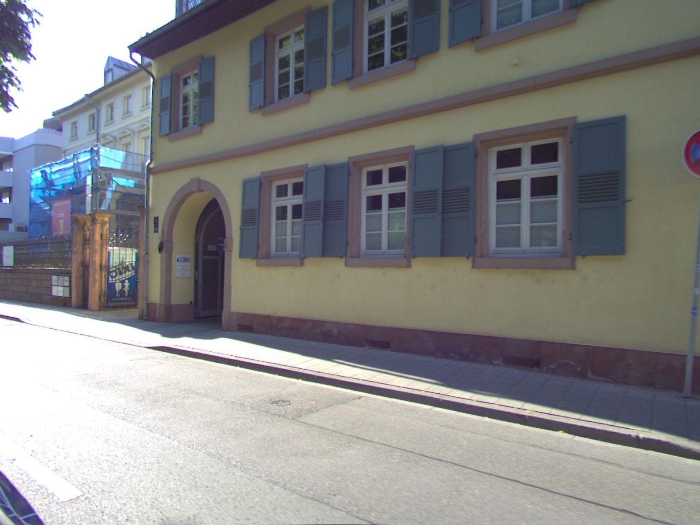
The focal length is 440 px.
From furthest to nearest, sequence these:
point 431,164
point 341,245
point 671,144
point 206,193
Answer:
1. point 206,193
2. point 341,245
3. point 431,164
4. point 671,144

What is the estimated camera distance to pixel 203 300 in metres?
13.6

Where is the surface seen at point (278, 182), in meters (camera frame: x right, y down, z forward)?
(-1.71, -1.85, 10.31)

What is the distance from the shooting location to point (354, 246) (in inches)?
343

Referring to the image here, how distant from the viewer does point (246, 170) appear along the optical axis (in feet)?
35.0

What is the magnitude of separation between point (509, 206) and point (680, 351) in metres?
2.97

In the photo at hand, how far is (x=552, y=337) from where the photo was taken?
646cm

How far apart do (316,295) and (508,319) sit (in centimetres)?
391

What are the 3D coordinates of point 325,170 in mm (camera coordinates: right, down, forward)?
(-509, -1852, 9053)

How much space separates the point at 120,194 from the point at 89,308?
820 centimetres

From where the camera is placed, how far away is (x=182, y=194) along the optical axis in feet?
39.6

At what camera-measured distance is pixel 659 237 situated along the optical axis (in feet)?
18.9

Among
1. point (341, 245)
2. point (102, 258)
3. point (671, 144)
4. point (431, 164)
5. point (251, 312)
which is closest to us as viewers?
point (671, 144)

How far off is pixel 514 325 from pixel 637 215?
2.19 m

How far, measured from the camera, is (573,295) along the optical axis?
20.8ft

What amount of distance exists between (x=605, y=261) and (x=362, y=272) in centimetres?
404

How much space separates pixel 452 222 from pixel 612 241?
7.57 feet

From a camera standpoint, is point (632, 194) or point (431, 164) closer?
point (632, 194)

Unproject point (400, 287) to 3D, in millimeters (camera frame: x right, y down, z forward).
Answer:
(913, 444, 7961)

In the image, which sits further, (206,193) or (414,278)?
(206,193)

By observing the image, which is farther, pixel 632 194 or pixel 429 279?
pixel 429 279

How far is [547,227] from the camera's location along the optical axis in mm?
6836

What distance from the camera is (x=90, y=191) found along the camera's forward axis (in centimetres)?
1823
